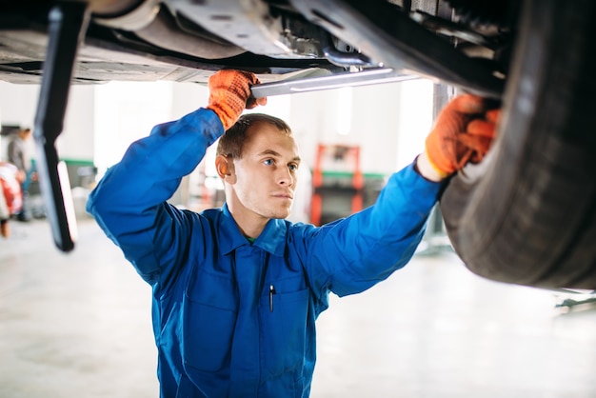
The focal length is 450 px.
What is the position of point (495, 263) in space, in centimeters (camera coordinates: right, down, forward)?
(27, 9, 61)

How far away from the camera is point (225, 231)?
3.75ft

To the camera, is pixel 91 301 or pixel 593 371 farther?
pixel 91 301

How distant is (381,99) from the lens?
630 cm

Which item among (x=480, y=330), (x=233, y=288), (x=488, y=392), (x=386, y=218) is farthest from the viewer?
(x=480, y=330)

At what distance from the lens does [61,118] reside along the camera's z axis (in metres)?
0.67

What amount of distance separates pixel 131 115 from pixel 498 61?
22.3ft

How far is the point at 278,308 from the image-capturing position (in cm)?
107

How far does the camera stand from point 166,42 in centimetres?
82

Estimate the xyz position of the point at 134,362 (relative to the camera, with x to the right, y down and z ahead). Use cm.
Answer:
(-80, 80, 221)

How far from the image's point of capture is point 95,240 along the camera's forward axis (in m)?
5.02

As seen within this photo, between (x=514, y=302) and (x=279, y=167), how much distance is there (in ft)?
9.26

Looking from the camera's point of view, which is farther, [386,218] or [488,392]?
[488,392]

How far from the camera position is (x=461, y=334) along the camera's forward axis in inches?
106

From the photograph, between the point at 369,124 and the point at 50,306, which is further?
the point at 369,124

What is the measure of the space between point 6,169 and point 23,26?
15.2 feet

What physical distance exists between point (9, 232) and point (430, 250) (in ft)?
14.8

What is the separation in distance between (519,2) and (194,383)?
0.96 meters

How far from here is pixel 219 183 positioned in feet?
20.6

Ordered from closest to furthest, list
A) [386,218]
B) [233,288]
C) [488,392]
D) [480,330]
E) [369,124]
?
[386,218], [233,288], [488,392], [480,330], [369,124]

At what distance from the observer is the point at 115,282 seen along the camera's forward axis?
3465mm

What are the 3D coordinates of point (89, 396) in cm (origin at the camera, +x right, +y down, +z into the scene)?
(-88, 84, 192)

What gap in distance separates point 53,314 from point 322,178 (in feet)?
12.5
